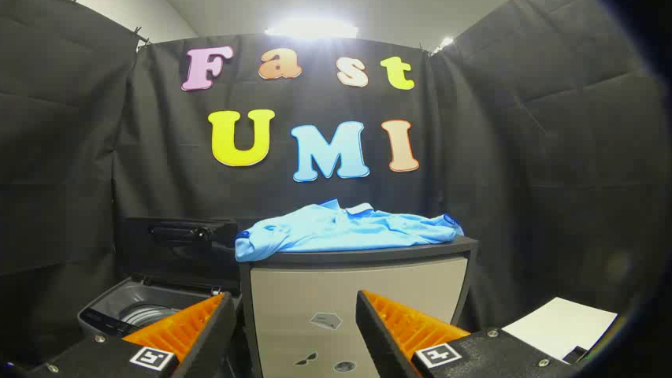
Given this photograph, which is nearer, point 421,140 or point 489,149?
point 489,149

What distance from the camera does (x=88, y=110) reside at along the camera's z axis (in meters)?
0.675

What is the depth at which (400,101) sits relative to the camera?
1288mm

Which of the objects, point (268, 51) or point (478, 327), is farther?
point (268, 51)

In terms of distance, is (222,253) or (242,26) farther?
(242,26)

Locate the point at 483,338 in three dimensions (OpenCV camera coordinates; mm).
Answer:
(63, 68, 74)

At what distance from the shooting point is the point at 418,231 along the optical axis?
1.463 feet

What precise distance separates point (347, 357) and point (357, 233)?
0.277 metres

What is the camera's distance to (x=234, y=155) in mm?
1123

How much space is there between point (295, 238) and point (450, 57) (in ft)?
4.812

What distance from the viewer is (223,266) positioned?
595 millimetres

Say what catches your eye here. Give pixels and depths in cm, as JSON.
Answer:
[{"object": "cabinet", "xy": [340, 335], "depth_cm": 37.9}]

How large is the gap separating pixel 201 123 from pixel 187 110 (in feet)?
0.375

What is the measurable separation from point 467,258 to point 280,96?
115.5cm

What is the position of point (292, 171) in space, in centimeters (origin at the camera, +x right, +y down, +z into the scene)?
(-19.8, -9.4, 117.5)

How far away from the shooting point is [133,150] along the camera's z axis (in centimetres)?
91.1

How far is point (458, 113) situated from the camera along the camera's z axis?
117.5 cm

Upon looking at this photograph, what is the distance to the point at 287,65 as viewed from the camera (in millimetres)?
1212
